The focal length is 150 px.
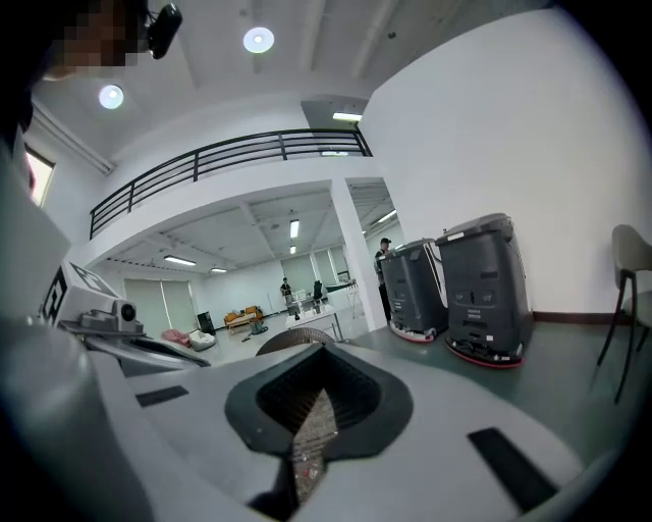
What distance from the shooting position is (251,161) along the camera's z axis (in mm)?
1958

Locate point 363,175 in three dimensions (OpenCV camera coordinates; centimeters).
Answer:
(57.3, -140.9, 217.4)

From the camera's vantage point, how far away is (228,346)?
3.31 metres

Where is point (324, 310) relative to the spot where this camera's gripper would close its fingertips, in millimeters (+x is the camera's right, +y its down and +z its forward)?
(-20, 535, 1873)

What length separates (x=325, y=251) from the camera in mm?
6033

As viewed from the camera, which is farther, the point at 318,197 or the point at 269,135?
the point at 318,197

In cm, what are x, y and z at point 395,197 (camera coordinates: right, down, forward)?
(107.3, -106.4, 215.2)

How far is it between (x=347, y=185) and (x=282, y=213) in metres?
1.49

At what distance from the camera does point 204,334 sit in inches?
146.83

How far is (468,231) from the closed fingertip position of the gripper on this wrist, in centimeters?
112.6

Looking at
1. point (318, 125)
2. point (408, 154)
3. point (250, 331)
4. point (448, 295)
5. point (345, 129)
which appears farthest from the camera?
point (250, 331)

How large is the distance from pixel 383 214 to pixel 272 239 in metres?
3.62

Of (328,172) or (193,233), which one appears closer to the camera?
(328,172)

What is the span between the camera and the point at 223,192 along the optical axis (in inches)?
66.70

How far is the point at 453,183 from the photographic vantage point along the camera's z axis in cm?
124.3

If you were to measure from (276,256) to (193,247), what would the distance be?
3.00 m

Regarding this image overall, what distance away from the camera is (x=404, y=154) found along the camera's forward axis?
1.70 meters

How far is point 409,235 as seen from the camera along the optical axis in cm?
212.8

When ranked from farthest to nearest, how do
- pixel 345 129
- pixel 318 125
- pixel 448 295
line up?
pixel 318 125 > pixel 345 129 > pixel 448 295

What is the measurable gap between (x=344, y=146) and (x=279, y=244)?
11.318 feet

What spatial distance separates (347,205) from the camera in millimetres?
2066

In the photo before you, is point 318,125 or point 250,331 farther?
point 250,331

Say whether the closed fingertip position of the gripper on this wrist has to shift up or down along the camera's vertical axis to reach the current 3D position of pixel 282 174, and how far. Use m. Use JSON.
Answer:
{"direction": "up", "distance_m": 1.298}

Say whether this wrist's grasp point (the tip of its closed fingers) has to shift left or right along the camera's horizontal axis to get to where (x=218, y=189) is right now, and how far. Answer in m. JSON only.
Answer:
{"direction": "left", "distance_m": 1.430}

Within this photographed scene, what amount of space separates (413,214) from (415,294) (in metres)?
1.20

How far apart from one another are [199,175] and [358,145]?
275.9cm

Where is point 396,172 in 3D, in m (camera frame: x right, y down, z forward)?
(1.042, -1.381, 1.964)
